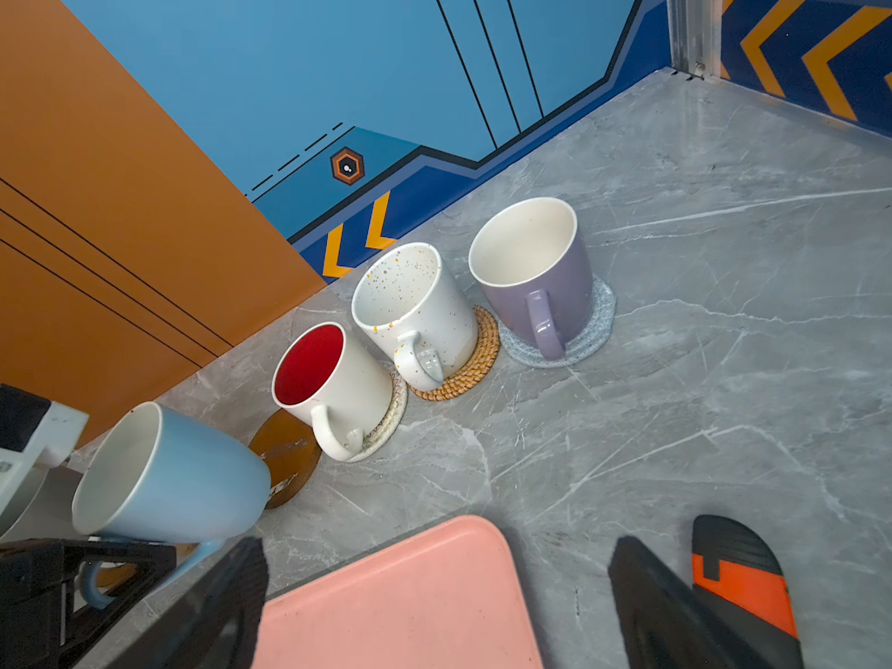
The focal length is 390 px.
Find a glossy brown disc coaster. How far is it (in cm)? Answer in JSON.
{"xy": [287, 458], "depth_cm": 40.8}
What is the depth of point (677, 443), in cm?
25.4
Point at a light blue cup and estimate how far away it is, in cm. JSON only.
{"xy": [173, 473], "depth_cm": 25.3}
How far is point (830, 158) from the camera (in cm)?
31.3
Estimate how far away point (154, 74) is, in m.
0.42
